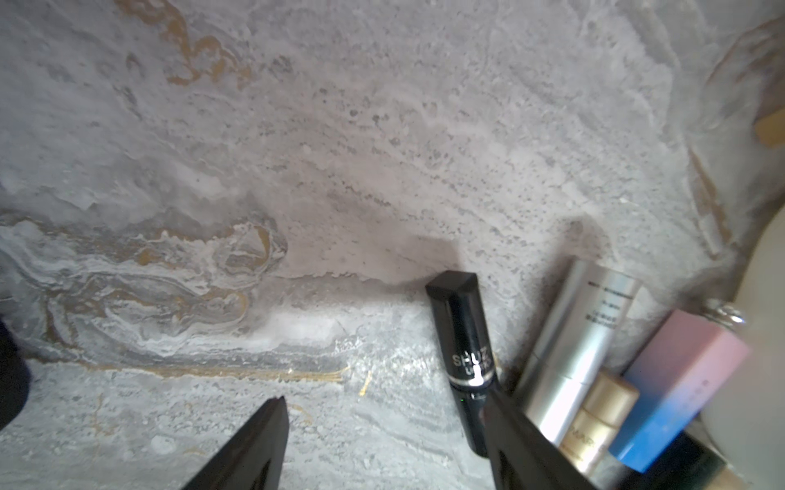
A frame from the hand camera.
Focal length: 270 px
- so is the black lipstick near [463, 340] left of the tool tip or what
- no
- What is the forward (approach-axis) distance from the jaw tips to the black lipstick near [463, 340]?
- Still 0.014 metres.
